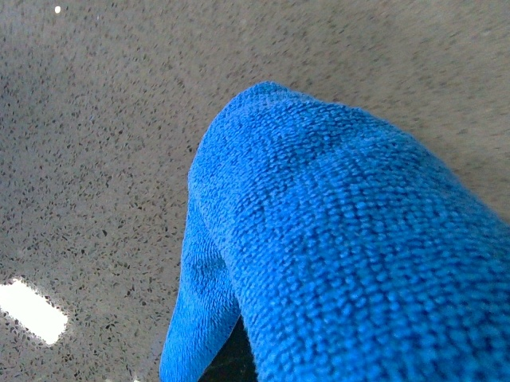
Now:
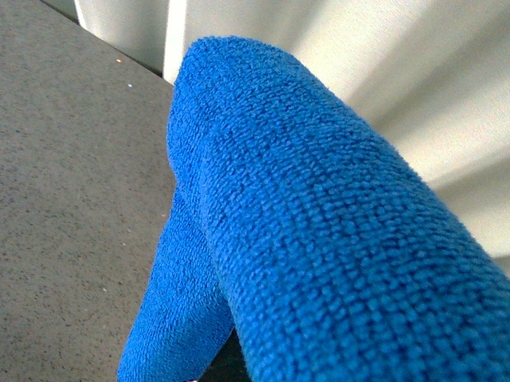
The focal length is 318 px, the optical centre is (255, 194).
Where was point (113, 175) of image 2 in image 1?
[460, 28]
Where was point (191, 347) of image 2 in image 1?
moved
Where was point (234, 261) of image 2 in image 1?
moved
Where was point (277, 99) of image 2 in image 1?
moved
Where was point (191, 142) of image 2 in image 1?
moved
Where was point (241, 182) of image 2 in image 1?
moved
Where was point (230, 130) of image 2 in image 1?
moved
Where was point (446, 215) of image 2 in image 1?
on the gripper
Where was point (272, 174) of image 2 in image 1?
moved
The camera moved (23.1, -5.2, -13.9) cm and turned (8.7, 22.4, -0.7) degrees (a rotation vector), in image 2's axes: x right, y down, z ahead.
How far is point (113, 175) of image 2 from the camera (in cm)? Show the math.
In image 1: (460, 28)
Lens distortion: small
Corrected for the turn = (460, 28) rotated by (-8.7, -22.4, 0.7) degrees = (308, 105)
Shift in x = 308 - 113 = 195 px
Pixels from centre = 308 - 255 = 53 px
Depth = (focal length × move right - pixels from centre × move ahead) / shift = (318 × 23.1 - 53 × (-13.9)) / 195 = (7345.8 - (-736.7)) / 195 = 8082.5 / 195 = 41.4 cm
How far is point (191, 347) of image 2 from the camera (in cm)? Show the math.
In image 1: it moved, so can't triangulate
Depth by eye ≈ 11.0 cm
